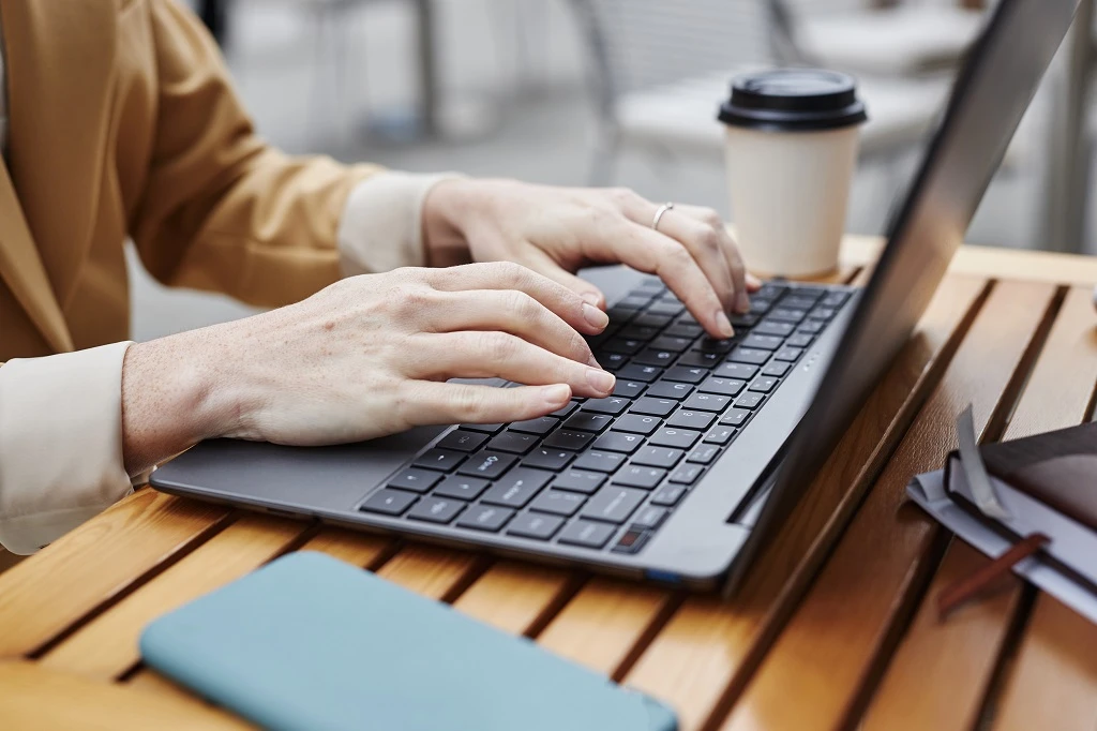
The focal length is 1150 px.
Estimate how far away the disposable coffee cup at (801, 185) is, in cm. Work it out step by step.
Edges: (792, 68), (792, 278)
Real size ≈ 17.3 cm
Size in the image = 278 - 68 = 210 px
Distance from the camera = focal length × real size / size in the image = 1150 × 17.3 / 210 = 94.7 cm
